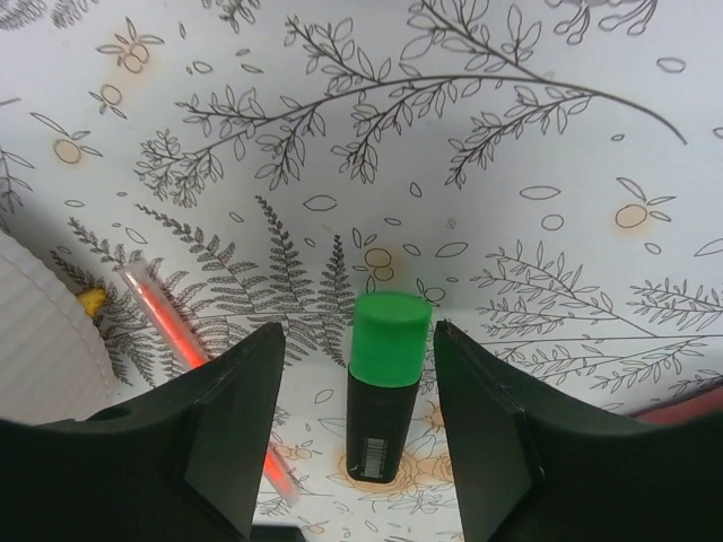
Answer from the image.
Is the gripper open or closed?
The gripper is open, with its two fingers apart on either side of the green and black object.

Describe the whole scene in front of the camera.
Two dark gripper fingers reach over a white surface printed with leaves, ferns and small berries. Between them is an object with a green top and a black lower part, and a clear stick with a bright orange-red core lies to the left. A white ridged object is at the left edge, and something reddish is partly visible at the right.

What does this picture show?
It shows a dark two-fingered gripper around a green and black object, above a white surface with a botanical pattern.

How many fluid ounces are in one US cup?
There are 8 US fluid ounces in one US cup.

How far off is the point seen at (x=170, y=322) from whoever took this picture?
16.9 cm.

